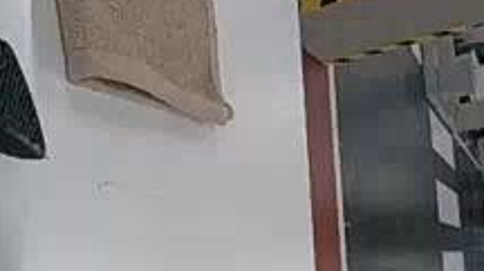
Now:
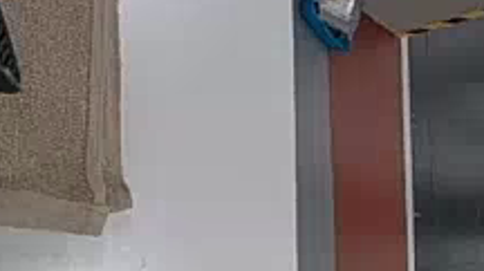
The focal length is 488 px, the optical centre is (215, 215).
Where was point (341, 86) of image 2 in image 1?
hidden
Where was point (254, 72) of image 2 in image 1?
[284, 78]
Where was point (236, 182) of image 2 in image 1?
[279, 150]
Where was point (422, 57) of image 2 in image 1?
[346, 84]
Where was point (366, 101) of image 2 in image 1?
hidden
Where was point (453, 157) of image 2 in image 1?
[375, 174]
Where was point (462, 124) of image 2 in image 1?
[381, 145]
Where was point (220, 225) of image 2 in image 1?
[273, 177]
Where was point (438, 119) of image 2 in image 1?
[360, 140]
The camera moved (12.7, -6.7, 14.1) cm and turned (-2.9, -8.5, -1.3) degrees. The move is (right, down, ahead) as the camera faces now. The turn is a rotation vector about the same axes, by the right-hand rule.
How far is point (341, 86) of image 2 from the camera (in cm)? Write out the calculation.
In image 1: hidden, so can't triangulate
Depth ~ 218.6 cm
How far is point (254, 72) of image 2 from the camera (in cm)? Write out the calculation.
In image 1: (284, 78)
Lens distortion: small
Corrected for the turn = (284, 78) rotated by (2.9, 8.5, 1.3) degrees = (365, 48)
Shift in x = 365 - 254 = 111 px
Pixels from centre = 365 - 215 = 150 px
Depth = (focal length * move right - pixels from centre * move ahead) / shift = (488 * 12.7 - 150 * 14.1) / 111 = (6197.6 - 2115) / 111 = 4082.6 / 111 = 36.8 cm
